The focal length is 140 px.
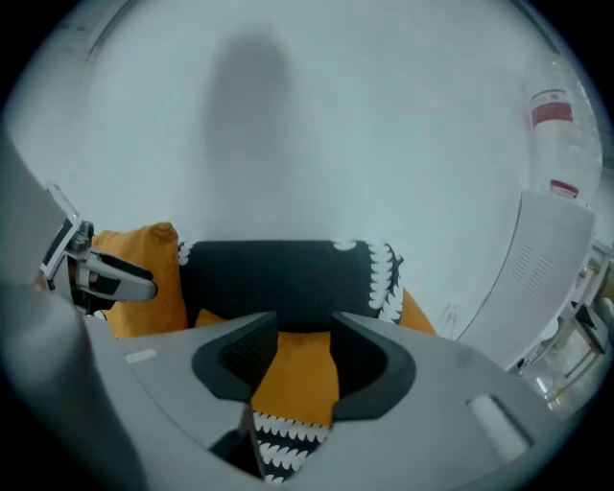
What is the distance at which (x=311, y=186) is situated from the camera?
26.6cm

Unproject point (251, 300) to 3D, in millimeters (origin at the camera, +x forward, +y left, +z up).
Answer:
(277, 111, -121)

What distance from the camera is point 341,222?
0.941 feet

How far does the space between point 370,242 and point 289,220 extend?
0.173 m

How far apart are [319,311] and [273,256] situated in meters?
0.138

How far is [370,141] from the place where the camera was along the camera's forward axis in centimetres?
22.2

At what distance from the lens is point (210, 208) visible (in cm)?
30.3

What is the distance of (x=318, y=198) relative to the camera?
274 millimetres

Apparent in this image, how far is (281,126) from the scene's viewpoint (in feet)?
0.743

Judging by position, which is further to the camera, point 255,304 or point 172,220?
point 172,220

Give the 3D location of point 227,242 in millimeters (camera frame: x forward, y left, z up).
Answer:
(314, 181, 0)

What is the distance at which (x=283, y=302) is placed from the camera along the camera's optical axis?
269 millimetres

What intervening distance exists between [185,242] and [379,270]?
47.6 centimetres

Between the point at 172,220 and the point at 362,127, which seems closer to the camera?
the point at 362,127

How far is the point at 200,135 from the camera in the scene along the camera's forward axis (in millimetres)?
239

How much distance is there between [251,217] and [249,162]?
11.3 cm

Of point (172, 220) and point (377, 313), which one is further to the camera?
point (172, 220)

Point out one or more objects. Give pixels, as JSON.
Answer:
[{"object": "cushion", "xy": [307, 379]}]
